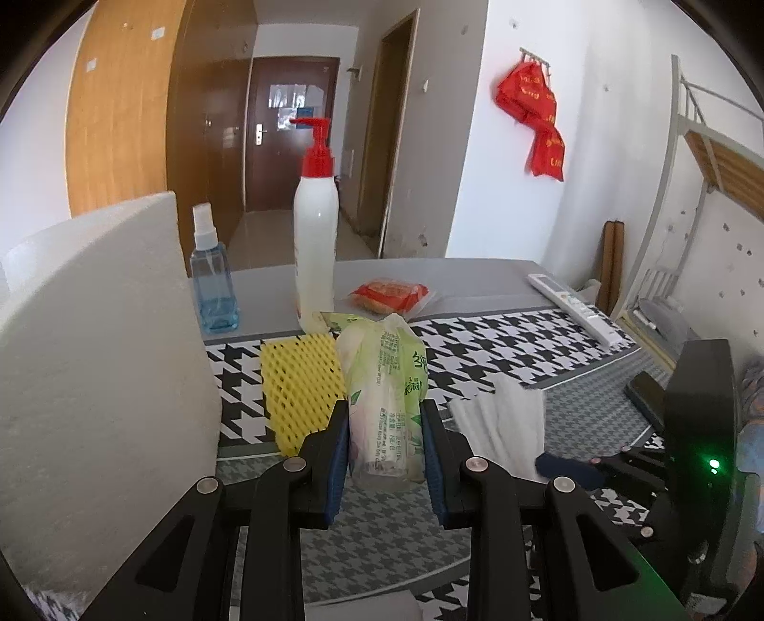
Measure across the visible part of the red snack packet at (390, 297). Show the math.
True size ~ 8.6 cm
Edges: (350, 295), (426, 299)
Size in pixels = sqrt((426 - 350)**2 + (299 - 295)**2) = 76 px
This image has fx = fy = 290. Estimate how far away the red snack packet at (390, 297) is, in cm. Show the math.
Depth = focal length * true size / size in pixels = 290 * 8.6 / 76 = 32.8 cm
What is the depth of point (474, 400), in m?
0.238
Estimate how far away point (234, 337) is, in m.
0.268
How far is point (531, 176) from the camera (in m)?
1.223
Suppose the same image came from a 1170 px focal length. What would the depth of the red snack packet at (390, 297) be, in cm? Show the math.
Depth = focal length * true size / size in pixels = 1170 * 8.6 / 76 = 132.4 cm
